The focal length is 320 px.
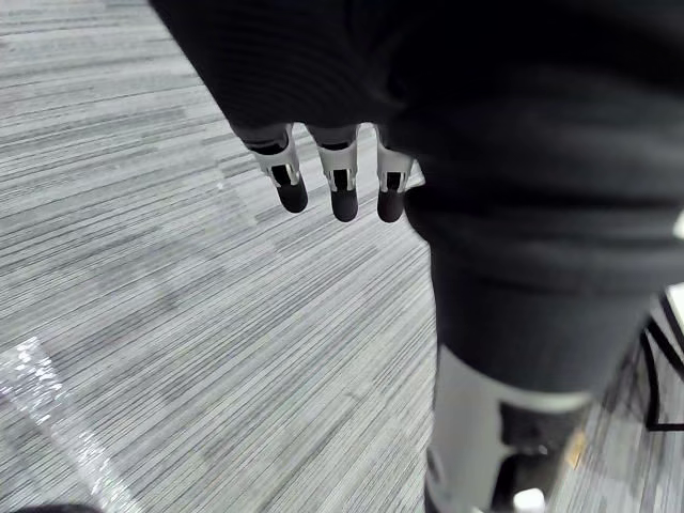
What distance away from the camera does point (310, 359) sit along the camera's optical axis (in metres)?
0.61

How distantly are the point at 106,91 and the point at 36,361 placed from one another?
471mm

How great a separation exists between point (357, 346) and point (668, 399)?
1319 millimetres

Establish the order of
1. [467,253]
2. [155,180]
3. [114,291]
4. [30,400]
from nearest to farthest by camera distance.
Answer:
[467,253]
[30,400]
[114,291]
[155,180]

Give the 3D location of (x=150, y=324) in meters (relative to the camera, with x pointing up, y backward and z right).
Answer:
(-0.087, -0.489, -0.303)

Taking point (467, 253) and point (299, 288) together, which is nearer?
point (467, 253)

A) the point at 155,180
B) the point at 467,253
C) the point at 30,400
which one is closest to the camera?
the point at 467,253

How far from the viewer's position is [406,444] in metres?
0.65

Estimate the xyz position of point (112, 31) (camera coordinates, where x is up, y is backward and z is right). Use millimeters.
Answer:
(461, -629, -467)

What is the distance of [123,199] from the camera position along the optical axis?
20.92 inches

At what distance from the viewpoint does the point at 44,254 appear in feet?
1.48

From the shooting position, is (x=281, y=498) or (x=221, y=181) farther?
(x=221, y=181)

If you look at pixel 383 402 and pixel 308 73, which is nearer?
pixel 308 73

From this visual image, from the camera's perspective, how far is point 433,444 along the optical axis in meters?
0.09

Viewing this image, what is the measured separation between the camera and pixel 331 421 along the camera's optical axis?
0.59 m

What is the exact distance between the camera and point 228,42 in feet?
0.20

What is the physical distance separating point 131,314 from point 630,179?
57.3 cm

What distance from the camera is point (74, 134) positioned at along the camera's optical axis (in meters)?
0.53

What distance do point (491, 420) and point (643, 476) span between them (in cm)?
140.8

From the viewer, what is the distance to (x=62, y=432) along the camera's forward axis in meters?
0.40

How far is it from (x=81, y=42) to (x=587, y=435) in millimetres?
1517

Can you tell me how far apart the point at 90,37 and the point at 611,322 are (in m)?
0.88

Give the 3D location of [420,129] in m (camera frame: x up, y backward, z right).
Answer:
(0.025, -0.060, 0.013)
